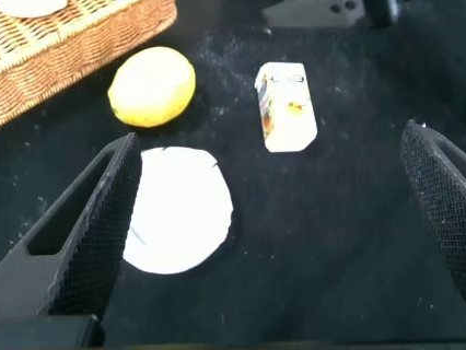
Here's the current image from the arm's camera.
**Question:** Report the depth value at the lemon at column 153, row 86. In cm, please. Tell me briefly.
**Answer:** The lemon at column 153, row 86 is at a depth of 30.0 cm.

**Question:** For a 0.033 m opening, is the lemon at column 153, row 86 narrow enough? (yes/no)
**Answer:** No.

